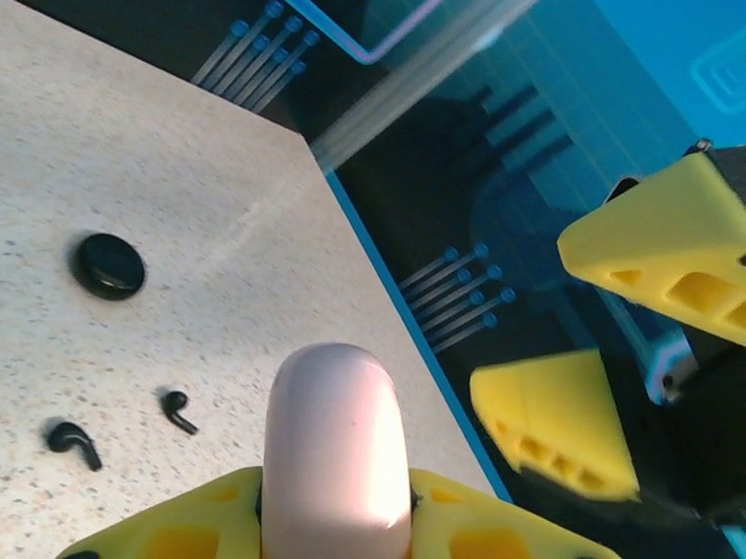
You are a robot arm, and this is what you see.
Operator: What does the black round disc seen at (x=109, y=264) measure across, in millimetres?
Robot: approx. 44 mm
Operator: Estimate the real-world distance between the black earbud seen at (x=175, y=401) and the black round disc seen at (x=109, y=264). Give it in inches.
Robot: approx. 3.9 in
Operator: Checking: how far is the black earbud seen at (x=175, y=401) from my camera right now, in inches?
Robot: approx. 12.7 in
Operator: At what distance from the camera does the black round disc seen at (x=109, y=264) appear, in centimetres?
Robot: approx. 33.0 cm
